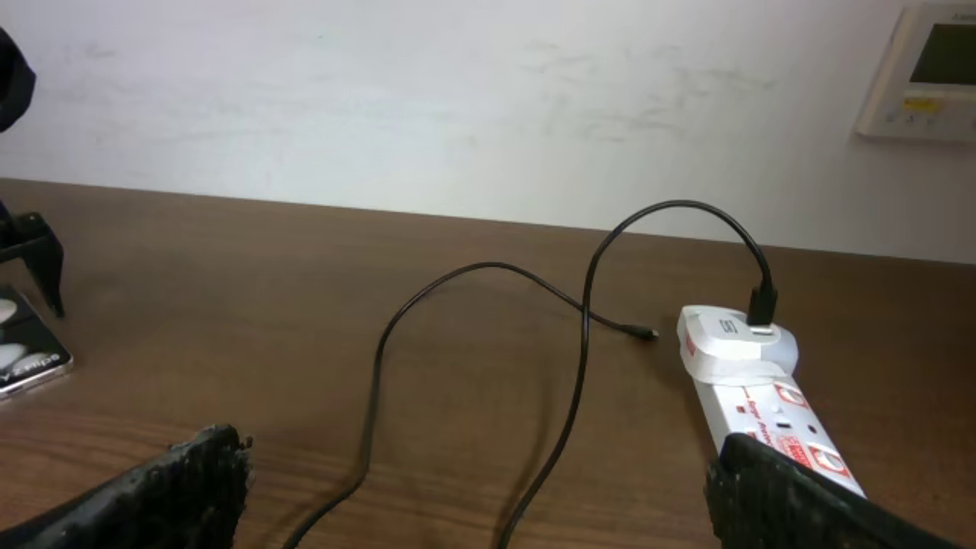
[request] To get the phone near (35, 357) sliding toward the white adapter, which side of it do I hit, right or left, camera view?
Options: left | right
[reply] left
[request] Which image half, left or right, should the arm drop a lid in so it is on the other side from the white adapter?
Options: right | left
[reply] left
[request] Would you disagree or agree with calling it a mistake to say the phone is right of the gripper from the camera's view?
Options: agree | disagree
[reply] agree
